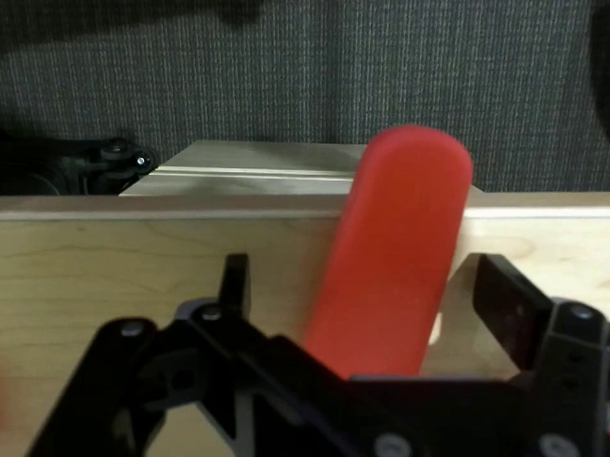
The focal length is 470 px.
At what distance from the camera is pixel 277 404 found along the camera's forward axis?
0.279 feet

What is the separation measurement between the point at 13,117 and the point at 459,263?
101.8cm

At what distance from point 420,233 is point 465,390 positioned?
0.208ft

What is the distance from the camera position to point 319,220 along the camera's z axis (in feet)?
0.546

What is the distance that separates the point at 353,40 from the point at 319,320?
0.830m

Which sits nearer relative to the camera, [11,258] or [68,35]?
[11,258]

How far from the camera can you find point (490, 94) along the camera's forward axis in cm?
92.2

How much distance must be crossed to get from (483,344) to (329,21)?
82.3 cm

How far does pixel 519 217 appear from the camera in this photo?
0.166m

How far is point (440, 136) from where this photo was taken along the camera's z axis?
14.2 cm

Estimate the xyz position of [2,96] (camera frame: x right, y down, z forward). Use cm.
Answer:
(-60.9, -26.7, 90.7)

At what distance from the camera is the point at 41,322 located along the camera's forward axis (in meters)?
0.175

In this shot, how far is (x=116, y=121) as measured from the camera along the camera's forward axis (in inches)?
36.42

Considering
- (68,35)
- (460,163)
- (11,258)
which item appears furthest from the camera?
(68,35)

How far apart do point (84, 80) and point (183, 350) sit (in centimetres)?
94.9

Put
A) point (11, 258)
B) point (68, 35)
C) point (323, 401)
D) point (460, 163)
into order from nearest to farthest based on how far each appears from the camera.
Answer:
point (323, 401) < point (460, 163) < point (11, 258) < point (68, 35)

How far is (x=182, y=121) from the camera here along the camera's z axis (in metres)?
0.928

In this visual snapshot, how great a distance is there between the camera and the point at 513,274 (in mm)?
146

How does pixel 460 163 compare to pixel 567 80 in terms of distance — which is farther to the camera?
pixel 567 80

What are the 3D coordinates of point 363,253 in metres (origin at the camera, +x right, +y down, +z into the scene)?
(0.019, 0.008, 0.153)

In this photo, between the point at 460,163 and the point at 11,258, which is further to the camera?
the point at 11,258

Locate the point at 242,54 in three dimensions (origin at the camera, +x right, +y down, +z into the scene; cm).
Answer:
(-12.1, -33.7, 89.5)

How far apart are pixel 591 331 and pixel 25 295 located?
183 millimetres
